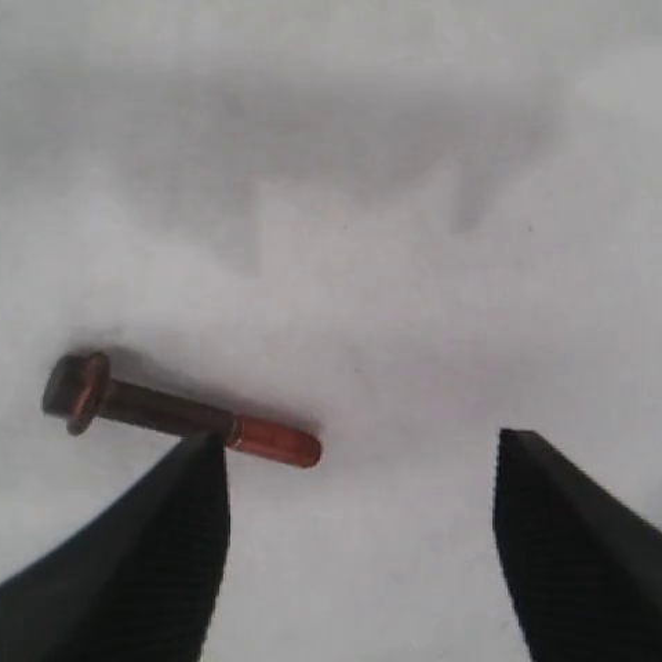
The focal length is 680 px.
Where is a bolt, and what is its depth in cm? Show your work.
Pixel: (175, 411)
Edge pixels: (46, 385), (284, 422)
Size in the image = sqrt((284 - 46)**2 + (422 - 385)**2) = 241 px
Real size ~ 6.2 cm
Depth = focal length * real size / size in the image = 680 * 6.2 / 241 = 17.5 cm
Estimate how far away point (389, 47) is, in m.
0.156
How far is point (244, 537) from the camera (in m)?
0.203
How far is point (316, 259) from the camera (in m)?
0.171
